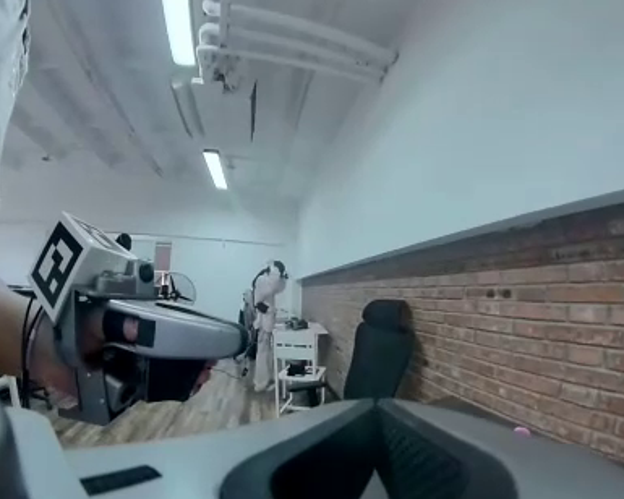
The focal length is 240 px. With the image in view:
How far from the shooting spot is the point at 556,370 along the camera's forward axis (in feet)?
1.391

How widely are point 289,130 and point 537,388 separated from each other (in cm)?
345.7

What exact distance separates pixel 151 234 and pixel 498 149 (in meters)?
5.833

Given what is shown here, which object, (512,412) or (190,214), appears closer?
(512,412)

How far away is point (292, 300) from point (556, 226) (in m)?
4.787

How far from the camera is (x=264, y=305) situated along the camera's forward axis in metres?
2.870

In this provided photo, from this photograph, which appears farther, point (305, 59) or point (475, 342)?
point (305, 59)

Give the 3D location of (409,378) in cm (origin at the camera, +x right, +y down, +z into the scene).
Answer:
(51.5, 71.3, 115.5)

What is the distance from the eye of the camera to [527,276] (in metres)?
0.589

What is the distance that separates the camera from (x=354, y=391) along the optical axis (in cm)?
132.3

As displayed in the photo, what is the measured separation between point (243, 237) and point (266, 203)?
83.8cm

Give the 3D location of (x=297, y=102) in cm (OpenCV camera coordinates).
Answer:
(-21.6, -163.0, 262.4)

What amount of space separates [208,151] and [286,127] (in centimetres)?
104.3

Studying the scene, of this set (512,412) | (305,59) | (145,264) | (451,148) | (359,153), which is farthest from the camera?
(359,153)

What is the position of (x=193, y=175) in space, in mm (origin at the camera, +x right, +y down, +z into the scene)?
(-2516, -1563, 5142)

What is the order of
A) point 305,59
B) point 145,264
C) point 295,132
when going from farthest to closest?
point 295,132 > point 305,59 > point 145,264

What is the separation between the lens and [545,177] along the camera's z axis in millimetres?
456

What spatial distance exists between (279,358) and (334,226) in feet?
4.446

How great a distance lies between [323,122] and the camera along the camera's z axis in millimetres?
2870

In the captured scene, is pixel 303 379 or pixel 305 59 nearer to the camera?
pixel 305 59

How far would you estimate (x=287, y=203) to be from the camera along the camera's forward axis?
5.276 meters

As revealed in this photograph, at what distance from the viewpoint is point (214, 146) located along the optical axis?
10.086ft

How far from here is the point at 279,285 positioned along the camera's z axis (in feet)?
9.790
